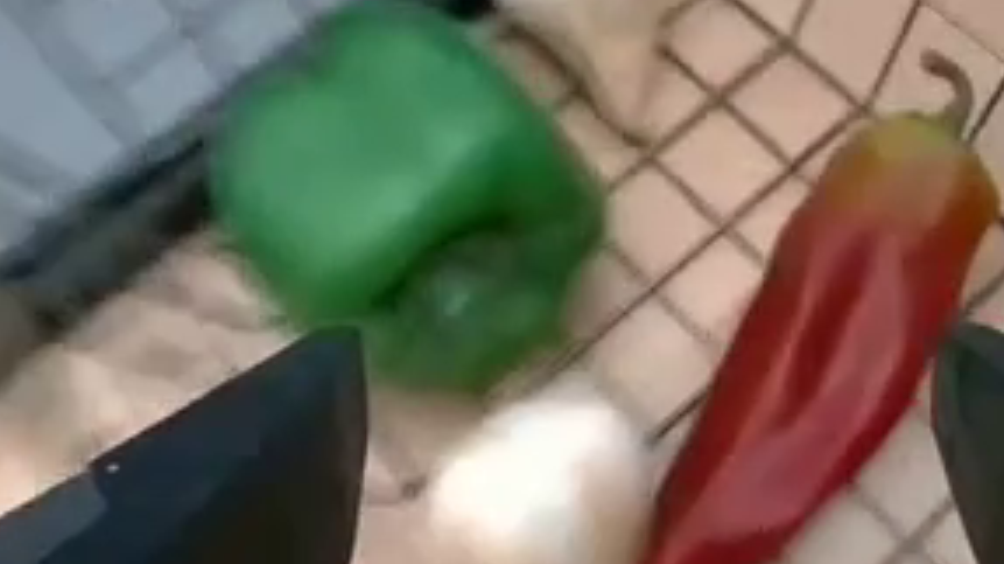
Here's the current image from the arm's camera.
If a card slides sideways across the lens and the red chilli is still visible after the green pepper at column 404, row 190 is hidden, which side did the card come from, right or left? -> left
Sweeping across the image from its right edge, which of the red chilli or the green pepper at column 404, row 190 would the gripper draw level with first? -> the red chilli
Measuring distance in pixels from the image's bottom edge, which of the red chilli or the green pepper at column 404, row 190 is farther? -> the green pepper
